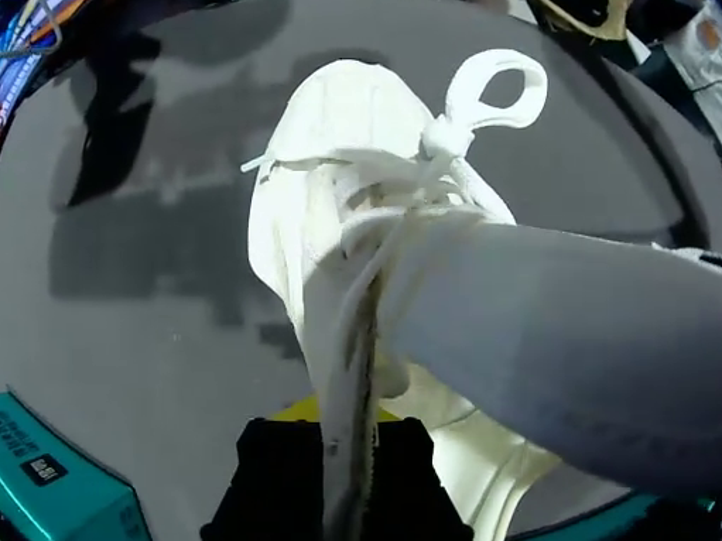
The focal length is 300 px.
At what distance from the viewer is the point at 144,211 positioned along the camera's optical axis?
8.66 inches

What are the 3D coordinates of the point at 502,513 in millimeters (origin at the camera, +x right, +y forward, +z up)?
(126, 173, -207)

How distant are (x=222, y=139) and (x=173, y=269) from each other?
0.395 ft

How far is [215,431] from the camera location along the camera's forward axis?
202mm

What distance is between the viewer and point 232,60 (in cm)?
23.4

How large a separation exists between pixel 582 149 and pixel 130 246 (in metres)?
0.450

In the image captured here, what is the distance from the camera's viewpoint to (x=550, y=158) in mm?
222

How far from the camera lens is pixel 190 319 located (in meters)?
0.211

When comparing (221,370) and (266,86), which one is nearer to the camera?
(221,370)

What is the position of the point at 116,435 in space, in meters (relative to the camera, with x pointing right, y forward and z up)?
(-0.257, 0.199, -0.172)

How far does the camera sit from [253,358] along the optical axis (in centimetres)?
20.8

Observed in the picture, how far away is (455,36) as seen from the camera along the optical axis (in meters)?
0.235

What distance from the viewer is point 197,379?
206 millimetres

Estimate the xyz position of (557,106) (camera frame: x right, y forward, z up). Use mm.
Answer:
(206, 228, 173)

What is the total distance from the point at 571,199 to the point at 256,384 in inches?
12.27

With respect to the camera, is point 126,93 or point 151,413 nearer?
point 151,413

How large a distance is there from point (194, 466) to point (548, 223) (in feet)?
1.249

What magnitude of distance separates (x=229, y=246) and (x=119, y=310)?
136 millimetres

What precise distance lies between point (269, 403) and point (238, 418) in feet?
0.107

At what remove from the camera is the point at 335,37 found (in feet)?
0.771
